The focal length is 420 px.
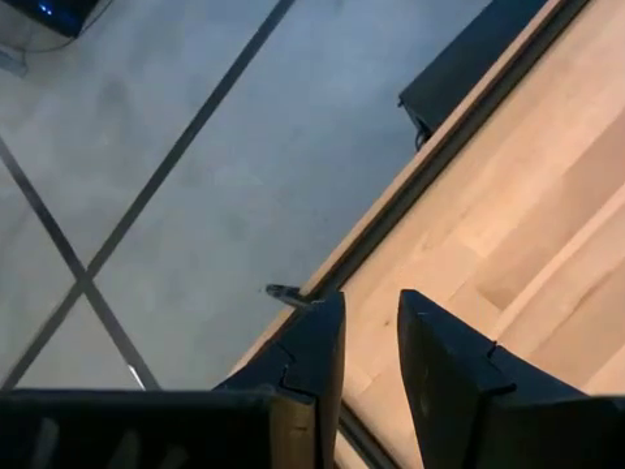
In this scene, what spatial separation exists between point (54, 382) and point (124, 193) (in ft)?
3.054

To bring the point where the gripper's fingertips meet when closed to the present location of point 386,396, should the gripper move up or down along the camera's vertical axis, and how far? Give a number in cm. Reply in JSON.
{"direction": "down", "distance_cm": 16.1}

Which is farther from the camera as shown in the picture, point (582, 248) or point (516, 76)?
point (516, 76)

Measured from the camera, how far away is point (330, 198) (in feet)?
5.017

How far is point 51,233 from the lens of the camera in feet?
7.160

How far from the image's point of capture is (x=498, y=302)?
42.7cm

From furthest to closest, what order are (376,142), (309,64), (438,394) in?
(309,64)
(376,142)
(438,394)

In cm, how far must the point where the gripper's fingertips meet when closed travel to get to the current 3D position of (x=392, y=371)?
38.9

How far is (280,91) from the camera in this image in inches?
67.15

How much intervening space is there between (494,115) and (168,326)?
1598mm

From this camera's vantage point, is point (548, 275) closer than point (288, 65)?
Yes

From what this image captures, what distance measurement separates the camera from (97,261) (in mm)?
2003

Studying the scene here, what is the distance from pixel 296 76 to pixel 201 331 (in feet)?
3.532

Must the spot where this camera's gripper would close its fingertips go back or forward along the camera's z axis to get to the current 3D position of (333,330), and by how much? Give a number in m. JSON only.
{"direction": "back", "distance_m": 0.026}

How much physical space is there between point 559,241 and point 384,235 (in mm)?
183

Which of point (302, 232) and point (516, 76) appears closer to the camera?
point (516, 76)

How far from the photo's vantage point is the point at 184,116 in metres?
1.917

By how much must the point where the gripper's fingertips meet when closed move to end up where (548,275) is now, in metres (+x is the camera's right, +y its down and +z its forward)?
(0.222, 0.021, 0.301)

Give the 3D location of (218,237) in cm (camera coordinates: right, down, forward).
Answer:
(-37.7, 1.3, 171.9)

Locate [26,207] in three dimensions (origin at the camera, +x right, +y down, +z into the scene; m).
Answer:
(-1.515, -0.141, 2.305)

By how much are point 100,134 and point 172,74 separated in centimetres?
49.5

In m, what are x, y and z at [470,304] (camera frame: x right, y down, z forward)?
(0.169, 0.074, 0.440)

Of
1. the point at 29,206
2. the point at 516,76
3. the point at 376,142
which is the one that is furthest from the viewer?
the point at 29,206

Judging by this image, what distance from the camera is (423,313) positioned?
0.086 m

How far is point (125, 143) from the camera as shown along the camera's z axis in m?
2.055

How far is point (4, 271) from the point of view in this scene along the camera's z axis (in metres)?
2.294

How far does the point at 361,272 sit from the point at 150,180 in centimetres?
166.5
